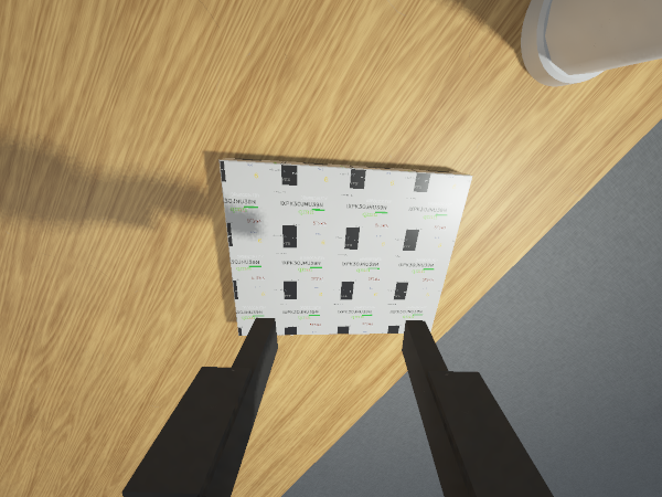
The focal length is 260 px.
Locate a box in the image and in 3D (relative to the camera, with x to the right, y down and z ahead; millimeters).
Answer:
(339, 244), at (9, -4, 254)

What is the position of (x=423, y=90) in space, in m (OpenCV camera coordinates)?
(0.083, -0.141, 0.225)

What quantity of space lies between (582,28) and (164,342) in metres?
0.485

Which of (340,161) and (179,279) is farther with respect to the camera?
(179,279)

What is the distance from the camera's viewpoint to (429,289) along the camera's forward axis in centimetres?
28.4

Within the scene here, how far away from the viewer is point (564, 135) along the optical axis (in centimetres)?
24.9

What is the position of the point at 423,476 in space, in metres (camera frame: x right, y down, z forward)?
(0.641, 1.582, 1.757)

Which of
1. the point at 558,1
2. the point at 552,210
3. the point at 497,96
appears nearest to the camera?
the point at 558,1

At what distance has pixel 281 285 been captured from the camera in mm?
269

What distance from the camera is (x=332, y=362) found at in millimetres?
351

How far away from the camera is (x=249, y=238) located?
245mm

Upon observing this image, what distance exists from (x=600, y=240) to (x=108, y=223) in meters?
1.623

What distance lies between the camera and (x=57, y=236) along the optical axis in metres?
0.257

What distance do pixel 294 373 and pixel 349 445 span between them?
1.576m

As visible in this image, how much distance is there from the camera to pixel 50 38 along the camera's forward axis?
19.7cm

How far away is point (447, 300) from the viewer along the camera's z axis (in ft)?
1.057

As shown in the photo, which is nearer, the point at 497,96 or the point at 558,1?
the point at 558,1

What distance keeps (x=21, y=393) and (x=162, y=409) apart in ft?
0.534
